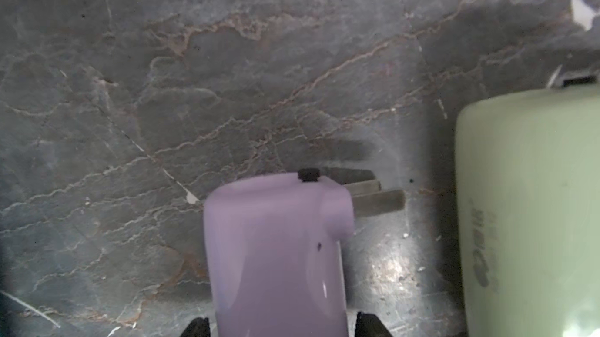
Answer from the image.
### In the eye-in-hand camera, how far vertically is the green flashlight at [553, 260] from the gripper's approach line in centimetres? A rough figure will do.
4 up

### pointing at the plug at [379, 199]: required horizontal and vertical move
(in centimetres) A rough figure will do.
3 right, then 4 up

### What's the along-axis gap between the gripper tips and the plug at [379, 199] in centimetres? A rough figure will do. Number only.
2

### Relative to my fingertips, how far to the side is the green flashlight at [553, 260] in centimetres? A rough figure will do.
6 right

